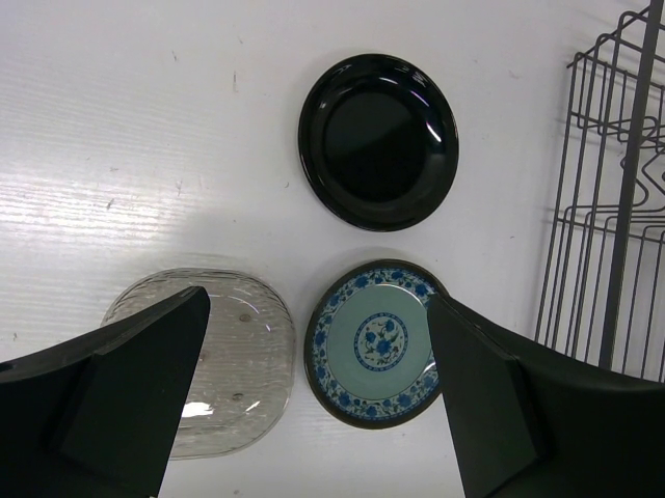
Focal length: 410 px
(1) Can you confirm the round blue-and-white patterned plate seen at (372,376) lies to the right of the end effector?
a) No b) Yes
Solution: b)
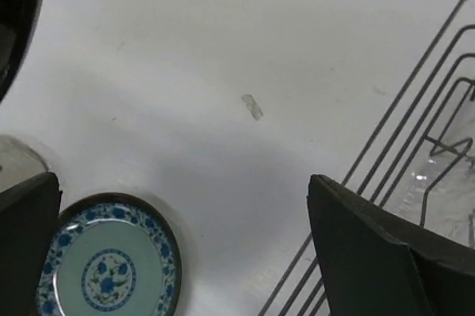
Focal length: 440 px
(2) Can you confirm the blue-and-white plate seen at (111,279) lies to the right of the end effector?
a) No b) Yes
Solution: a)
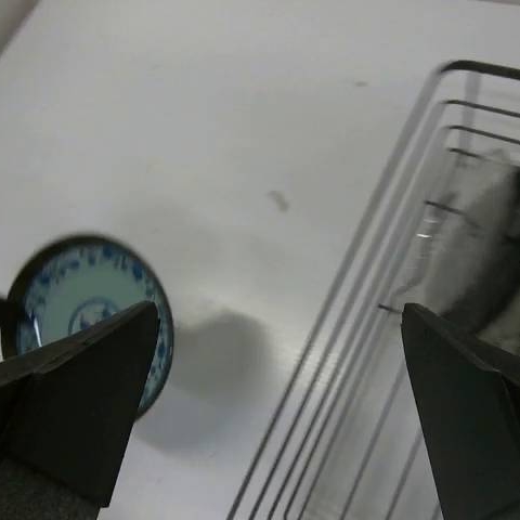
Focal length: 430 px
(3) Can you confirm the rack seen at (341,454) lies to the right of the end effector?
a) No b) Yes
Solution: b)
